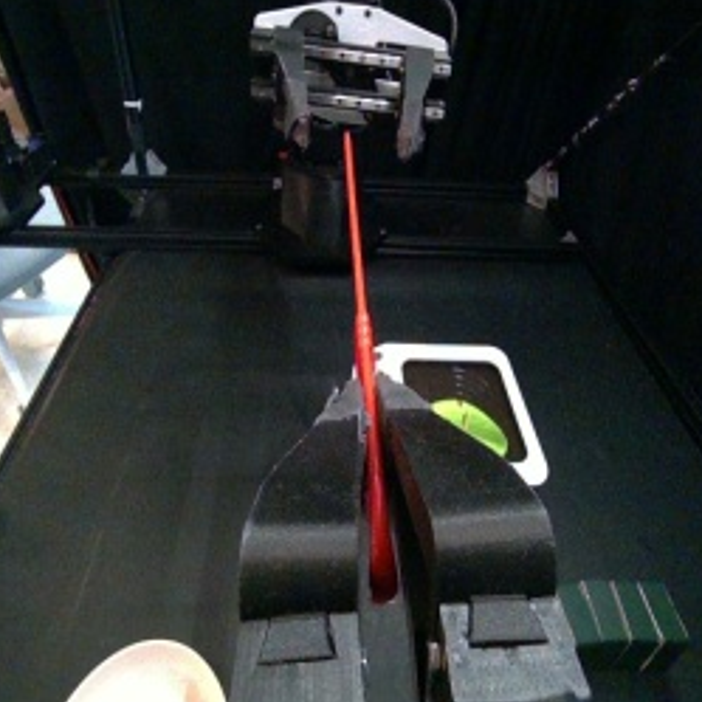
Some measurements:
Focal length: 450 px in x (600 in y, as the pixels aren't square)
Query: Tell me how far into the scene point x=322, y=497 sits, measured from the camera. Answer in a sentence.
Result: Measured from the camera, point x=322, y=497 is 8.2 cm away.
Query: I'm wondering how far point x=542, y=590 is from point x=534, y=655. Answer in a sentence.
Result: The straight-line distance between point x=534, y=655 and point x=542, y=590 is 0.8 cm.
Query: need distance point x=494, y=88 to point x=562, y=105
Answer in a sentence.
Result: Measured point to point, point x=494, y=88 and point x=562, y=105 are 10.7 cm apart.
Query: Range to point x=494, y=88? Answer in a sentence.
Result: From where the picture was taken, point x=494, y=88 is about 66.6 cm away.
